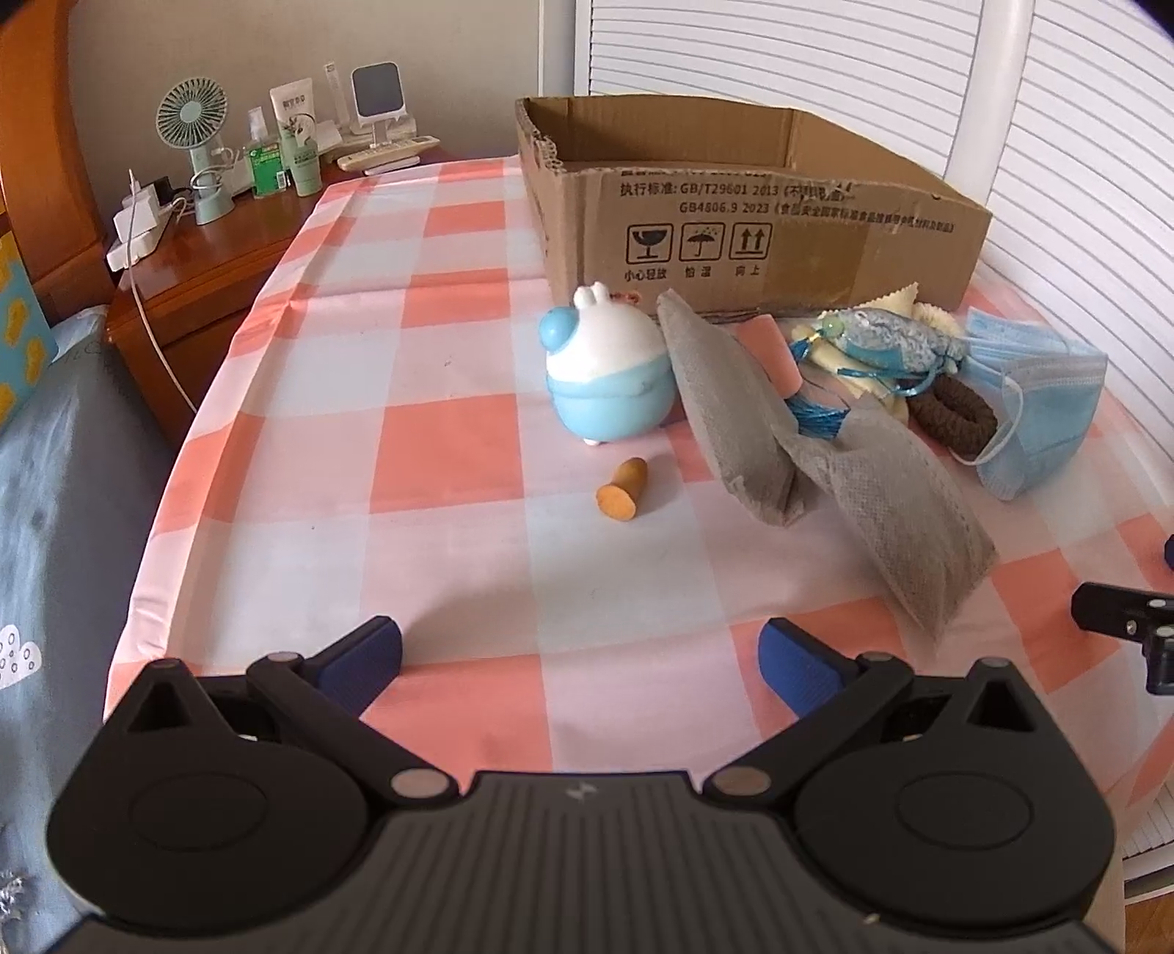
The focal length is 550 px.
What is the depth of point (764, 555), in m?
0.169
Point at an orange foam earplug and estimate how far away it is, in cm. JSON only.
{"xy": [624, 489], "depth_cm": 17.2}
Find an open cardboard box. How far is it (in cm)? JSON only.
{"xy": [742, 219], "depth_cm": 21.1}
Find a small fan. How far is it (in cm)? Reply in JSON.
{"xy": [191, 118], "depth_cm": 43.5}
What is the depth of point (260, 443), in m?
0.198
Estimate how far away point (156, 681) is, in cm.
6.9
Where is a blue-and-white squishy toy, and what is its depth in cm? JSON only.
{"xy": [604, 366], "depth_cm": 17.1}
